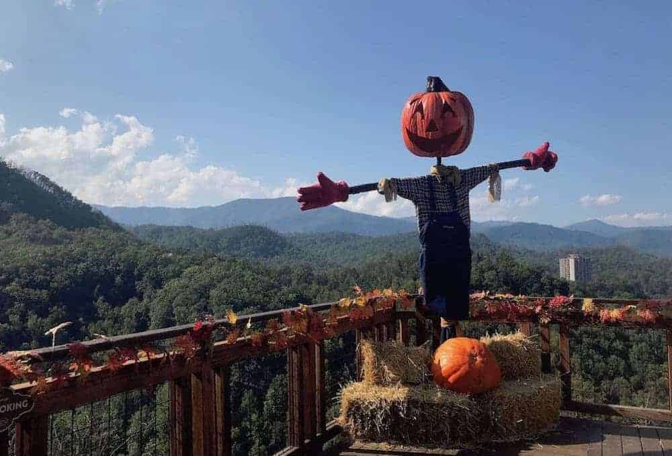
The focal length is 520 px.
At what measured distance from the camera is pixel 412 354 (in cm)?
391

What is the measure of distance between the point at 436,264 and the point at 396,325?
0.92m

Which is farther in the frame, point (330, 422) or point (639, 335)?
point (639, 335)

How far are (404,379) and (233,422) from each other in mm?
22237

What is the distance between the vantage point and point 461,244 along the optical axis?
411cm

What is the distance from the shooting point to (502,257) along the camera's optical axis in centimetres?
4044

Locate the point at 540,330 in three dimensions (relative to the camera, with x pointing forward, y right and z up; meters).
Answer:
(4.36, 1.72, -0.86)

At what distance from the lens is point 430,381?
3.87 metres

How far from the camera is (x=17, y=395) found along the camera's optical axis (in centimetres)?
171

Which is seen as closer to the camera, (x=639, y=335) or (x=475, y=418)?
(x=475, y=418)

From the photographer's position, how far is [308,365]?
3457 mm

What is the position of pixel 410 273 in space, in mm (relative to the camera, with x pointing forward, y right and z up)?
(45844, 6629, -4043)

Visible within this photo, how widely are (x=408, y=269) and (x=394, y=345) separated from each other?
43.8 m

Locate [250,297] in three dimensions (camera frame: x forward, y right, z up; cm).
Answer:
(3812, -625, -514)

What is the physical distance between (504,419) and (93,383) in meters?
2.76

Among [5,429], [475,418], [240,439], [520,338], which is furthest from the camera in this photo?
[240,439]

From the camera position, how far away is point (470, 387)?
3.66 meters

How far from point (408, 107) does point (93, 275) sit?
45482 millimetres

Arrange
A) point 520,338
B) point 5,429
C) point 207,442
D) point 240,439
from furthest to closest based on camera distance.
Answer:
point 240,439
point 520,338
point 207,442
point 5,429

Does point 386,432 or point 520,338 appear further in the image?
point 520,338

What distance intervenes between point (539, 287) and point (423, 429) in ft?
105

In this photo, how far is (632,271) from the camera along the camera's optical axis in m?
79.6

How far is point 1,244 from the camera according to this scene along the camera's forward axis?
51219 millimetres
